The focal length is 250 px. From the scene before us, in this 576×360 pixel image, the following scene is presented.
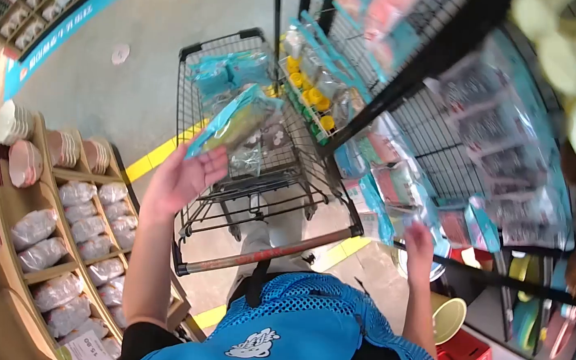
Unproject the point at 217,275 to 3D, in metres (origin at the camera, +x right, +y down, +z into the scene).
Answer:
(-0.408, 0.577, 1.375)

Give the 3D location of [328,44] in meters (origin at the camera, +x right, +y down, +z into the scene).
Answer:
(0.150, -0.470, 0.780)

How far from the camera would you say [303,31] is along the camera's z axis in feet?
2.620

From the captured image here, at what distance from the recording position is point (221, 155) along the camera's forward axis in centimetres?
38.0

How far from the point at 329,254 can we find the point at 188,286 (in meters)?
0.872

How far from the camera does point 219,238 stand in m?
1.412

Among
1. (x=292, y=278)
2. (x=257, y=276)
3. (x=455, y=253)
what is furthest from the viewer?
(x=455, y=253)

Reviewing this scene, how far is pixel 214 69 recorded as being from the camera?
2.748ft

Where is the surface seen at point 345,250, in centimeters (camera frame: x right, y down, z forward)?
(35.4, 42.6, 144.9)

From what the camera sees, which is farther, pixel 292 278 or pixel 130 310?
pixel 292 278

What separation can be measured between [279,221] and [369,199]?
1.917 ft

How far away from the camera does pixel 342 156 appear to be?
3.742ft

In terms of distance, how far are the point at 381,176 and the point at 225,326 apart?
750 millimetres

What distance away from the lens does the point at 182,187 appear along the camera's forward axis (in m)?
0.373

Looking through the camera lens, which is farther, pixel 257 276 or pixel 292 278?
pixel 257 276

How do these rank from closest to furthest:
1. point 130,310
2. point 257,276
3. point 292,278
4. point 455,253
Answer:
1. point 130,310
2. point 292,278
3. point 257,276
4. point 455,253

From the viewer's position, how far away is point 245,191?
78.2cm

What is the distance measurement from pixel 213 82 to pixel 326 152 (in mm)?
719

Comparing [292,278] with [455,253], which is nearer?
[292,278]

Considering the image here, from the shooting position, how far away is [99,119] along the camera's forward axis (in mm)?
1524

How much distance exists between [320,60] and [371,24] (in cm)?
47.0

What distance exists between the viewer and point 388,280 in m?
1.476

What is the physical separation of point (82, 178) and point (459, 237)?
1506 millimetres
